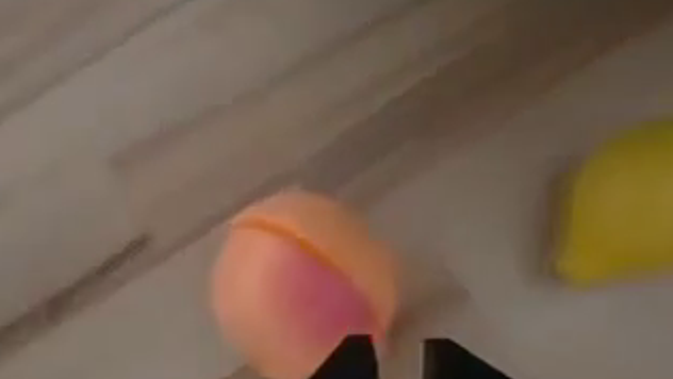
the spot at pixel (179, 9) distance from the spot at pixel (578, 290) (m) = 0.16
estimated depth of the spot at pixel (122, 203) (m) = 0.23
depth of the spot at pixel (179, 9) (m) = 0.24
